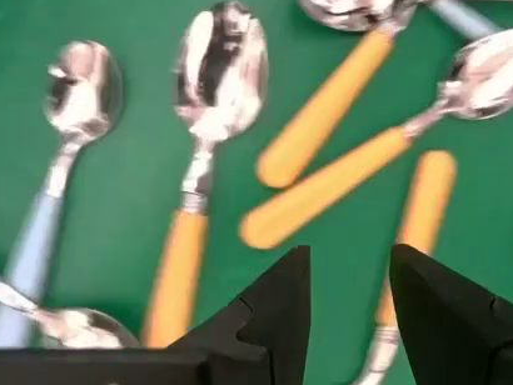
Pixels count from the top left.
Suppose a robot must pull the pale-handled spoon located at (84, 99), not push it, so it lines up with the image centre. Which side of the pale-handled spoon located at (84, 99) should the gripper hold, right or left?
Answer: Right
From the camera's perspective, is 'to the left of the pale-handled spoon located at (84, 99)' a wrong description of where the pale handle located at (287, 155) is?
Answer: Yes
